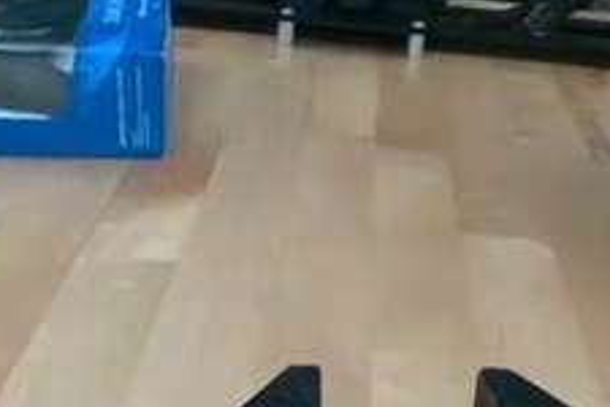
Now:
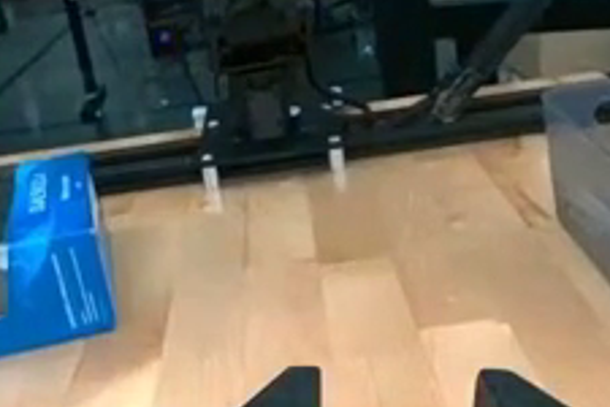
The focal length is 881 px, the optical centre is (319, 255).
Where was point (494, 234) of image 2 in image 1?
[557, 159]
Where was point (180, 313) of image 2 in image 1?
[230, 157]
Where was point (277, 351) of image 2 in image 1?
[320, 217]
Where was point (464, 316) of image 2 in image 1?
[510, 231]
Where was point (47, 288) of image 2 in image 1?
[106, 101]
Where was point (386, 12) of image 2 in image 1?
out of view
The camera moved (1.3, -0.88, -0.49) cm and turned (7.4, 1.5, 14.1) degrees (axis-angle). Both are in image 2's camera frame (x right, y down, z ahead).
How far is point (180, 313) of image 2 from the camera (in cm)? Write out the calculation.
Same point in image 1: (230, 157)
Lens distortion: small
Without the rotation = (230, 157) rotated by (-7.4, -1.5, -14.1) degrees = (200, 297)
Parallax in x = 200 - 180 = 20 px
Pixels from centre = 200 - 319 = -119 px
Depth = (focal length × move right - pixels from centre × move ahead) / parallax = (881 × 1.3 - (-119) × (-0.49)) / 20 = (1145.3 - 58.31) / 20 = 1086.99 / 20 = 54.3 cm
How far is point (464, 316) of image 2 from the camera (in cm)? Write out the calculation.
Same point in image 1: (510, 231)
Lens distortion: small
Without the rotation = (510, 231) rotated by (-7.4, -1.5, -14.1) degrees = (489, 301)
Parallax in x = 489 - 464 = 25 px
Pixels from centre = 489 - 319 = 170 px
Depth = (focal length × move right - pixels from centre × move ahead) / parallax = (881 × 1.3 - 170 × (-0.49)) / 25 = (1145.3 - (-83.3)) / 25 = 1228.6 / 25 = 49.1 cm
